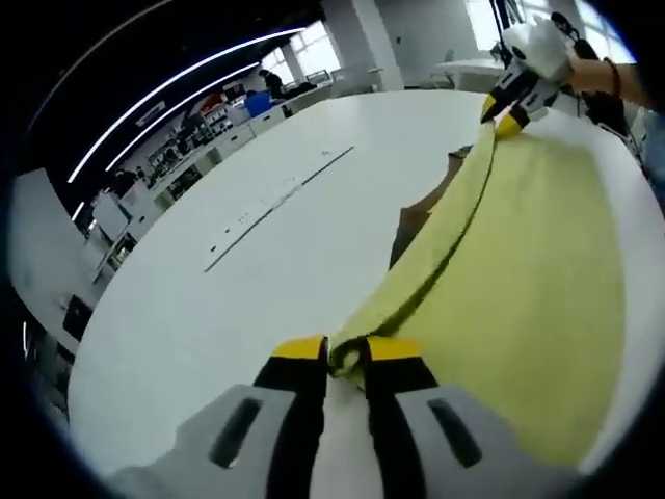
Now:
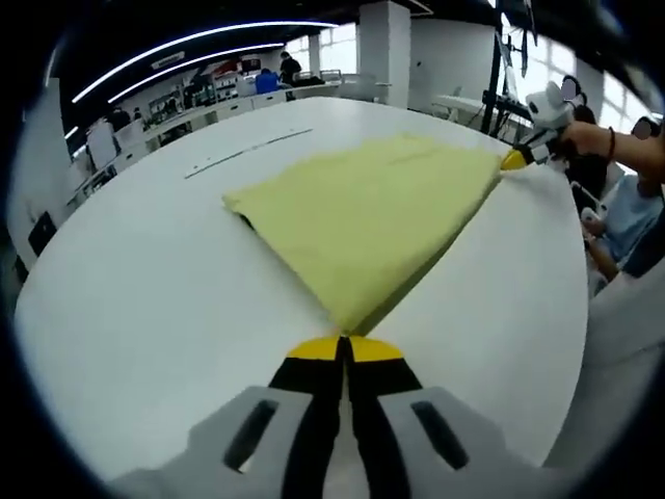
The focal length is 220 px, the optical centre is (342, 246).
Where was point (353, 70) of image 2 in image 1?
[338, 65]
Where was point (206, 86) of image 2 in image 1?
[198, 126]
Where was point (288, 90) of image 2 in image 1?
[282, 105]
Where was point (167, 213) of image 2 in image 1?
[203, 350]
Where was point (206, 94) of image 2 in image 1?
[200, 133]
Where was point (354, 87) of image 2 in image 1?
[348, 82]
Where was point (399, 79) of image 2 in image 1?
[386, 61]
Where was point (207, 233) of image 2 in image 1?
hidden
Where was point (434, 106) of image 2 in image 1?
[434, 77]
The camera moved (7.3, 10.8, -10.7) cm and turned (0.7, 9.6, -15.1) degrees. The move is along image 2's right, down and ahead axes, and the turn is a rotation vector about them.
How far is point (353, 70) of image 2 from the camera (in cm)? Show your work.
Match in image 1: (338, 65)
Lens distortion: too large to triangulate
Depth: about 379.3 cm
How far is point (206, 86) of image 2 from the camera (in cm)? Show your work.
Match in image 1: (198, 126)
Lens distortion: too large to triangulate
Depth: about 348.9 cm
